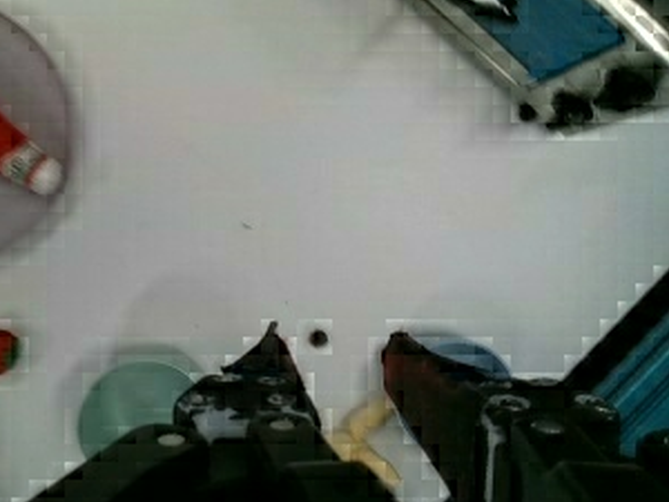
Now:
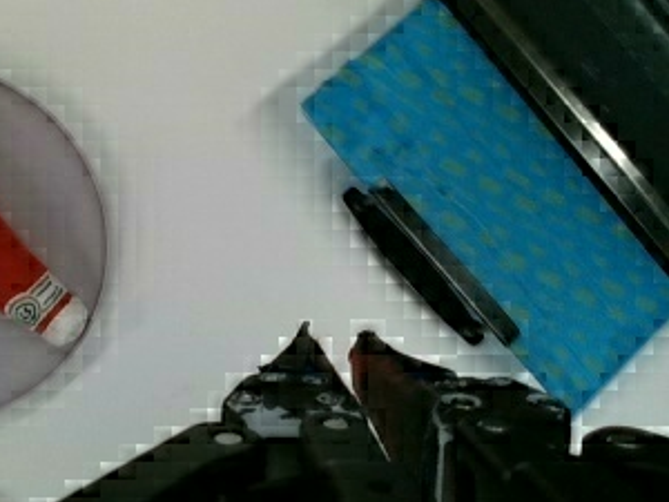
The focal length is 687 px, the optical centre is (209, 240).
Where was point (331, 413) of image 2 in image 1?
on the gripper
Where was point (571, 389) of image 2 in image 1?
hidden
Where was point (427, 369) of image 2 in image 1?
on the gripper
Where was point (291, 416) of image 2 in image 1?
on the gripper
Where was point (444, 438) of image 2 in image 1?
on the gripper
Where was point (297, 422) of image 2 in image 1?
on the gripper
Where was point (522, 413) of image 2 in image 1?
on the gripper
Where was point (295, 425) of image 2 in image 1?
on the gripper
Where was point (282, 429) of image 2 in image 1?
on the gripper
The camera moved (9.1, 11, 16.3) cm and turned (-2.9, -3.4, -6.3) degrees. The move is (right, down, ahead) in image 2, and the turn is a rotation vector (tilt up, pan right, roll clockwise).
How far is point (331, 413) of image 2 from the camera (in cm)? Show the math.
Match in image 1: it moves with the camera, so can't triangulate
Depth by eye ≈ 11.7 cm
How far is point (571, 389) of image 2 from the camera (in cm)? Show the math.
Match in image 1: hidden, so can't triangulate
Depth by eye ≈ 45.6 cm
